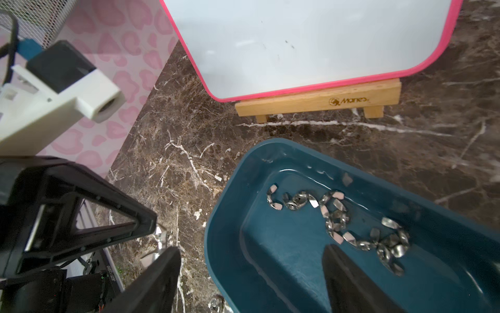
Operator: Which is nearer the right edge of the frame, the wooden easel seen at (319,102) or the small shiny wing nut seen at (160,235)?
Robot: the wooden easel
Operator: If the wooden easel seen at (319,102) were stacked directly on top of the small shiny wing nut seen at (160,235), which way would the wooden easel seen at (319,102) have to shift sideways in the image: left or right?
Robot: left
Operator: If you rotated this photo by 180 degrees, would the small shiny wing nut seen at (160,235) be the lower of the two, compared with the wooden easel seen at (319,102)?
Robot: no
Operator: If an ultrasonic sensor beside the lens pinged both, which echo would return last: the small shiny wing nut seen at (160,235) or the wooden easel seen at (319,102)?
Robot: the small shiny wing nut
